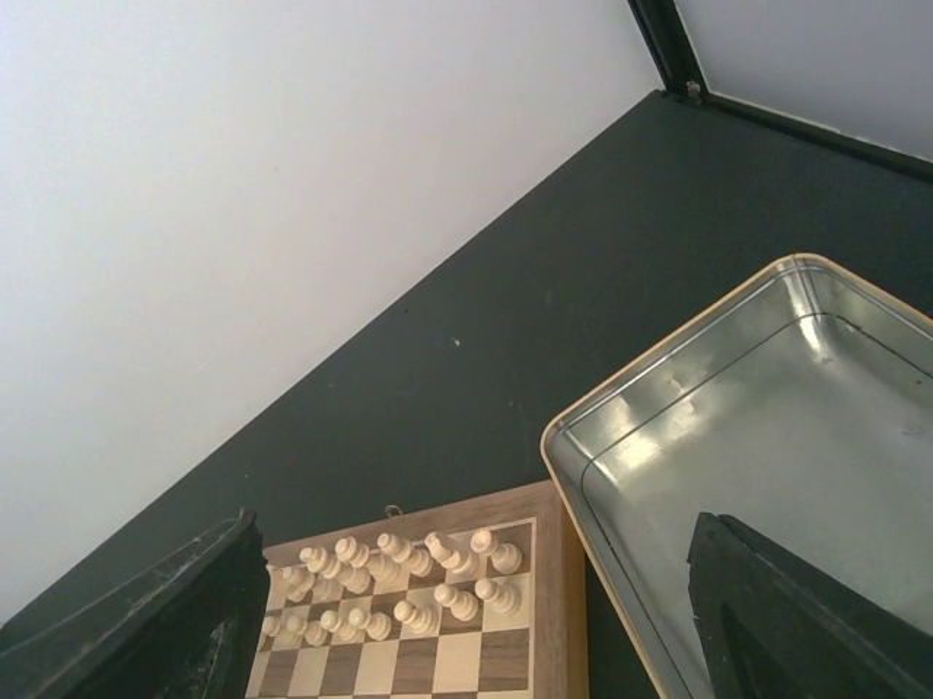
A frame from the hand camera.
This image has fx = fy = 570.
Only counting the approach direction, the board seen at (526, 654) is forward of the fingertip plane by 123 millimeters.
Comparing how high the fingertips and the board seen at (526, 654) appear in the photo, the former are higher.
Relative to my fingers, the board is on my right.
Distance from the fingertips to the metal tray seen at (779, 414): 281 millimeters.
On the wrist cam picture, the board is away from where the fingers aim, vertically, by 197 millimeters down.
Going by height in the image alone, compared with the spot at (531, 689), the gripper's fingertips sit higher.
